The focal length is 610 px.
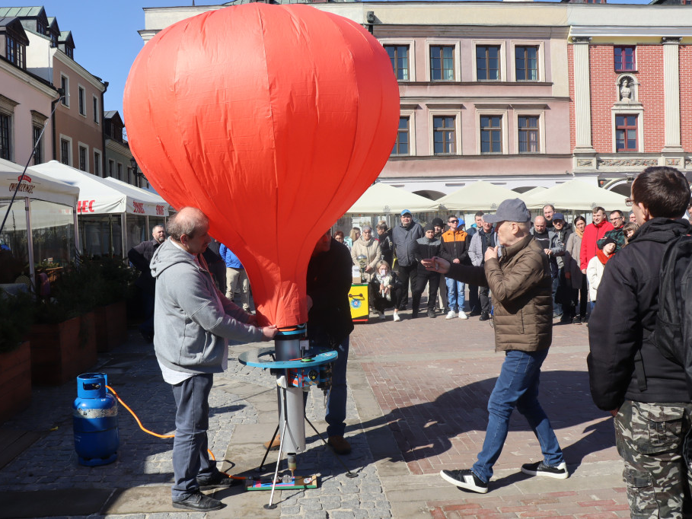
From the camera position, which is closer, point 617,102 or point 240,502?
point 240,502

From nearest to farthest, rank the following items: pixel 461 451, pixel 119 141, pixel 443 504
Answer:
pixel 443 504, pixel 461 451, pixel 119 141

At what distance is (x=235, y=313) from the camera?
4190 mm

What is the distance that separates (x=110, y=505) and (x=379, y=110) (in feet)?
9.99

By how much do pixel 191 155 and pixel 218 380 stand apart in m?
4.38

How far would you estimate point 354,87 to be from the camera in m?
3.45

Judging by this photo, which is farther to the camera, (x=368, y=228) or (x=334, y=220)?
(x=368, y=228)

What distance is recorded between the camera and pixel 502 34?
29.6 m

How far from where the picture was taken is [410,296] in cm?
1612

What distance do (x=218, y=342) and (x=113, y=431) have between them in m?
1.47

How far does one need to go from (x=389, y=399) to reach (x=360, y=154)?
337 centimetres

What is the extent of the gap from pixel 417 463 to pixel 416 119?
26.3 m

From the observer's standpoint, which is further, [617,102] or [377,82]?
[617,102]

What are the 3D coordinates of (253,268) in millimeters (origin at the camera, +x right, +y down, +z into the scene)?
(-589, 56, 3889)

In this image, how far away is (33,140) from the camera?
2432 centimetres

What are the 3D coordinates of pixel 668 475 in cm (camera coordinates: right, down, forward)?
(141, 94, 268)

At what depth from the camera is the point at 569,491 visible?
4.10 metres

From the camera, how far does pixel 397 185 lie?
28941 mm

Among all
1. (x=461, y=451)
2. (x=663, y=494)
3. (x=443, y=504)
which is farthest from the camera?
(x=461, y=451)

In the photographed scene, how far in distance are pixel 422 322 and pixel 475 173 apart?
19.2 metres

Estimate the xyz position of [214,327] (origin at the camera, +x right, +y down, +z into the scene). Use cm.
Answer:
(-80, 42, 370)

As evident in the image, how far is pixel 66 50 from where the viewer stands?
2982 cm

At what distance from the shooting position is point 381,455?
4754 millimetres
